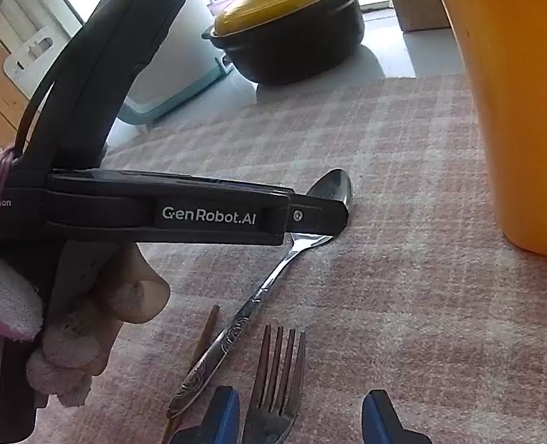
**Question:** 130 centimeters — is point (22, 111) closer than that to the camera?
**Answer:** yes

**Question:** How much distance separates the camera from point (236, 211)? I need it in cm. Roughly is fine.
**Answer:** 13 centimeters

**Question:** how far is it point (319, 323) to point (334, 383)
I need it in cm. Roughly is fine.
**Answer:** 3 centimeters

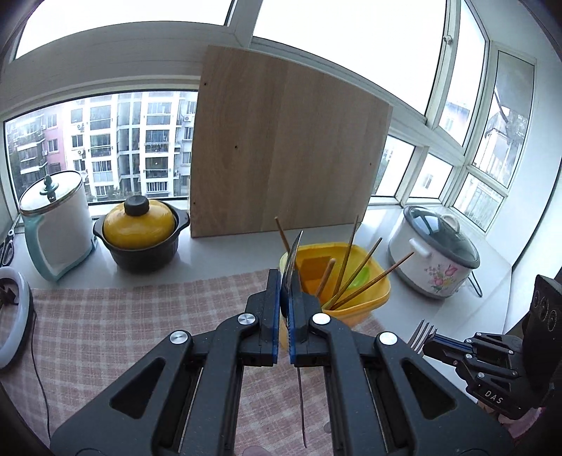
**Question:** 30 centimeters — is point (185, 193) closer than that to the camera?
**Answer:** no

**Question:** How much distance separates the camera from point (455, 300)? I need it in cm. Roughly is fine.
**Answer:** 46 centimeters

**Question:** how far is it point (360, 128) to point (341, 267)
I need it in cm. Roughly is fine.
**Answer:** 40 centimeters

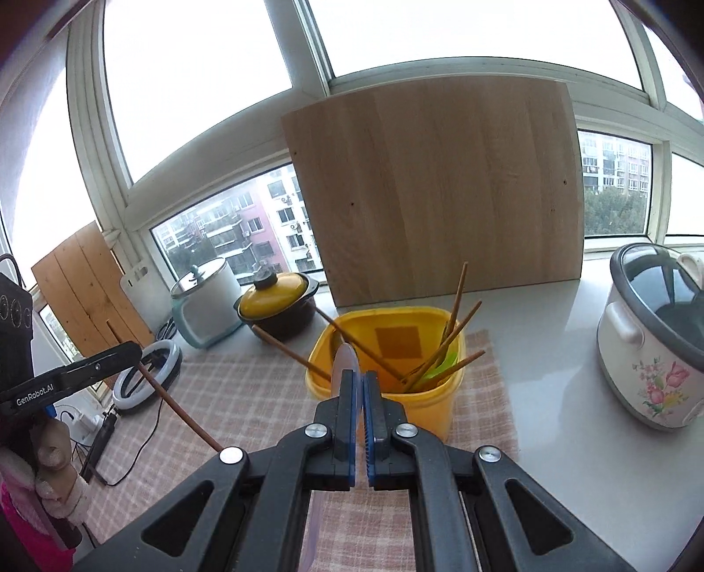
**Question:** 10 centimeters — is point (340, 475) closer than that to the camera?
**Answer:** yes

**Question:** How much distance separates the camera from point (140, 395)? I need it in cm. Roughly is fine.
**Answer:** 44 centimeters

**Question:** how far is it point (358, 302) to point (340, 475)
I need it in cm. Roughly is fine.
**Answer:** 51 centimeters

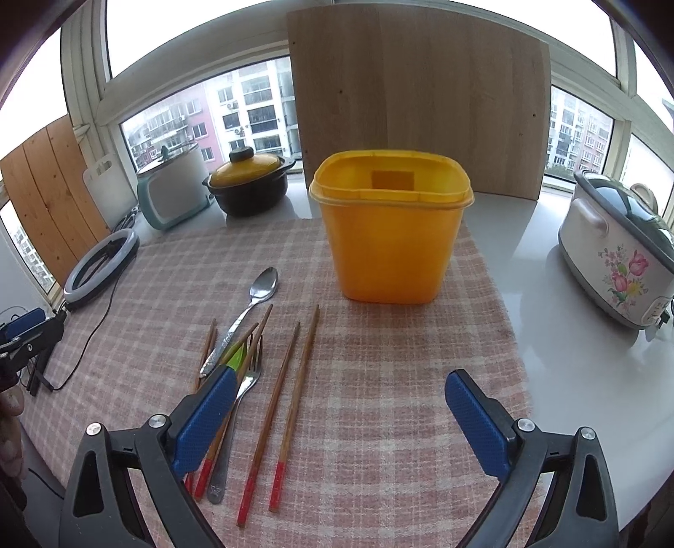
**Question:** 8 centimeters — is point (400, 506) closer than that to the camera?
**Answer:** no

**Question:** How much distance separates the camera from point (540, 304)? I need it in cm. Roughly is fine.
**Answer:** 27 centimeters

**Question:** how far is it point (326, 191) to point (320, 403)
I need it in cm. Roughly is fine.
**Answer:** 18 centimeters

